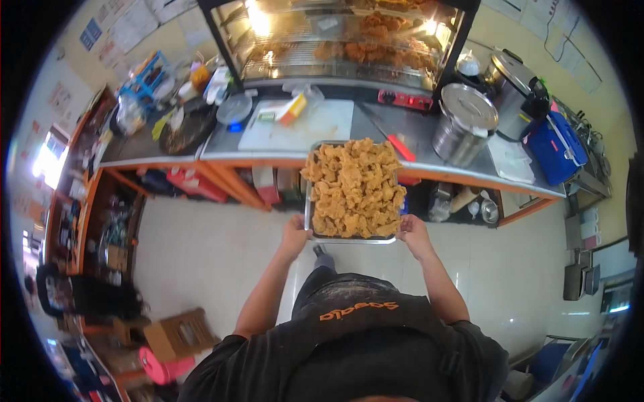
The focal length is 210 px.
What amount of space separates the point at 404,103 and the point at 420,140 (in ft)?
0.57

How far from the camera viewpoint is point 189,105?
0.83 metres

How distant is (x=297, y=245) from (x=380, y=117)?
625mm

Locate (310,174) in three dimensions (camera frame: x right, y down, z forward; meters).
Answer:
(-0.047, -0.079, 0.551)

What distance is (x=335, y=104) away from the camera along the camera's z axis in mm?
785

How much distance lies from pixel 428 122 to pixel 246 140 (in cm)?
78.7

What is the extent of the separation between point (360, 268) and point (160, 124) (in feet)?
5.41

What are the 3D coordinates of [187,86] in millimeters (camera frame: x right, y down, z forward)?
(-799, -670, 833)

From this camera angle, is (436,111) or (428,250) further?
(436,111)

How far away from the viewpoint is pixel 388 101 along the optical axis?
0.74 m

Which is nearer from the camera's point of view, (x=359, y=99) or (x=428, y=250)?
(x=428, y=250)

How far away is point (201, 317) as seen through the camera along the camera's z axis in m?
1.30

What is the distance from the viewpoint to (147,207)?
1723 mm

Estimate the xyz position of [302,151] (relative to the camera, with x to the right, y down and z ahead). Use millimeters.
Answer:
(-94, -195, 758)

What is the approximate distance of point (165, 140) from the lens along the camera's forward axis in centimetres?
79.0

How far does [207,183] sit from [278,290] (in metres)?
1.02

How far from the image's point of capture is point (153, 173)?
1.36 m

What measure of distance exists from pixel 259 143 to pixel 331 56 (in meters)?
0.46

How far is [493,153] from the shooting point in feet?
2.27

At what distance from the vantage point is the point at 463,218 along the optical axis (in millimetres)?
1345
